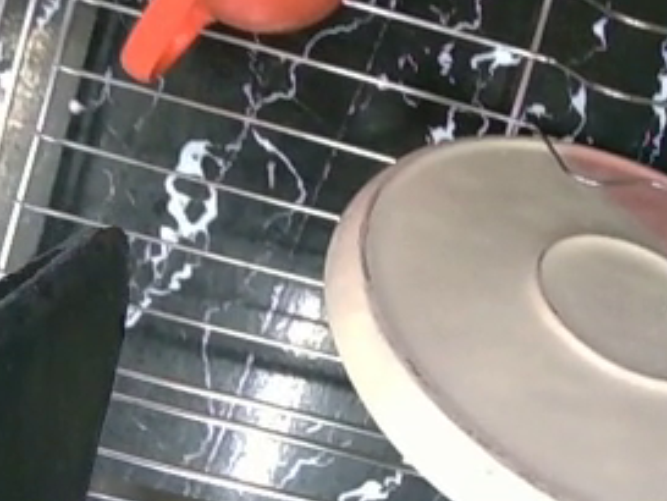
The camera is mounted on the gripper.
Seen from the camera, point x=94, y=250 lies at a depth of 14.2 centimetres.
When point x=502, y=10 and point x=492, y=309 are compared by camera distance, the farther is point x=502, y=10.
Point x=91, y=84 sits 42.7 centimetres from the camera.
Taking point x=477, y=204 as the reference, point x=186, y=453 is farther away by 11.1 centimetres.
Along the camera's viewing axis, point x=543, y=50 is 42.7 centimetres out.
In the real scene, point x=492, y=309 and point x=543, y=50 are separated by 17.1 centimetres, point to point.
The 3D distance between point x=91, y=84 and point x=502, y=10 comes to 18.7 centimetres.
